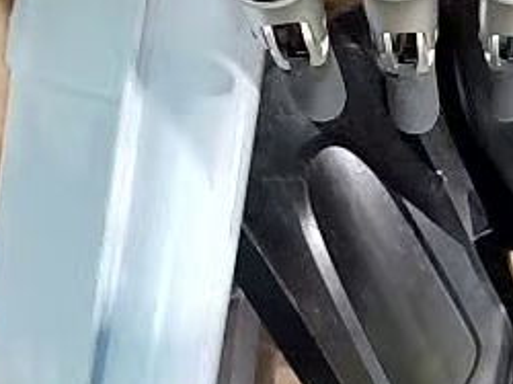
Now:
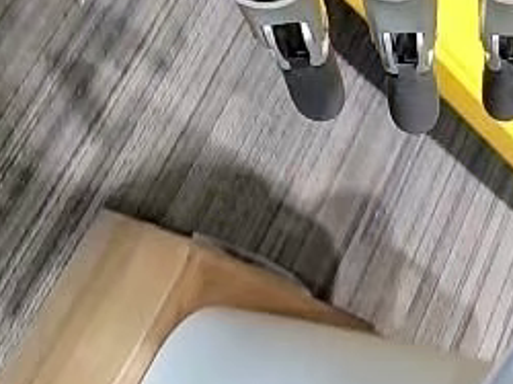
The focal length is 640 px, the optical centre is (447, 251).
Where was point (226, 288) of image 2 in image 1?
out of view
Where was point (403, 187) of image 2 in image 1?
out of view
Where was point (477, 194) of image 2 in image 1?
out of view
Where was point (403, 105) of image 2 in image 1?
on the gripper
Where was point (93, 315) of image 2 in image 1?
out of view
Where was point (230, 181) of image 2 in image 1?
out of view
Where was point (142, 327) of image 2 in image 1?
out of view
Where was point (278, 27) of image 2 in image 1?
on the gripper
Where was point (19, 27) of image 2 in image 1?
out of view
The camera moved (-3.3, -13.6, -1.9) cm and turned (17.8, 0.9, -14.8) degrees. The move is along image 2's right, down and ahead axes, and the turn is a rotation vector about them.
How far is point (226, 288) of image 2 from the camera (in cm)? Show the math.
In image 1: out of view, so can't triangulate
Estimated depth ≈ 42.0 cm
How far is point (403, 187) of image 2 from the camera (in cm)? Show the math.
In image 1: out of view, so can't triangulate
Estimated depth ≈ 77.5 cm
